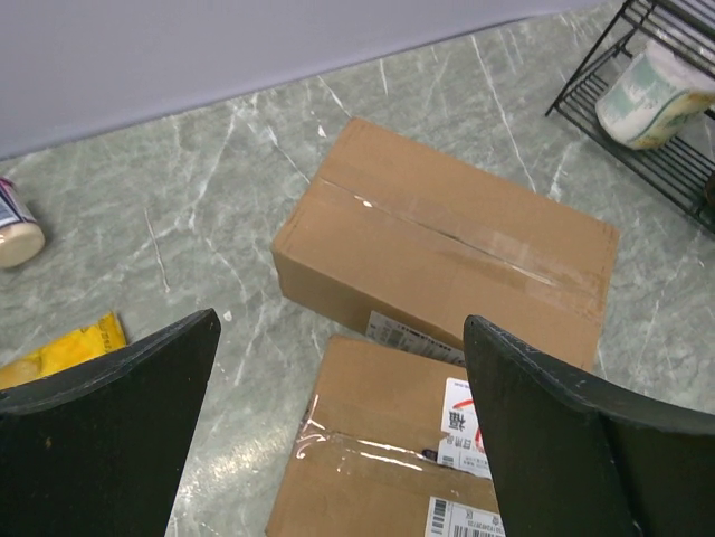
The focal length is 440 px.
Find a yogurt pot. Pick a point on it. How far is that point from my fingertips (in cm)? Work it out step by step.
Where the fingertips would meet: pixel (338, 323), depth: about 14.9 cm
Yogurt pot: pixel (661, 92), depth: about 47.4 cm
Forward = object depth - fingertip depth = 47.4 - 14.9 = 32.5 cm
Right of the fingertips: about 34.1 cm
Down from the fingertips: about -21.4 cm
Distance = sqrt(forward^2 + right^2 + down^2) = sqrt(32.5^2 + 34.1^2 + (-21.4)^2) = 51.7 cm
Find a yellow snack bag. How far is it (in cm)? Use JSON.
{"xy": [85, 344], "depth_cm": 38.5}
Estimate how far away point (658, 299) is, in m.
0.483
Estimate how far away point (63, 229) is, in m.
0.458
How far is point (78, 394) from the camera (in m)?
0.079
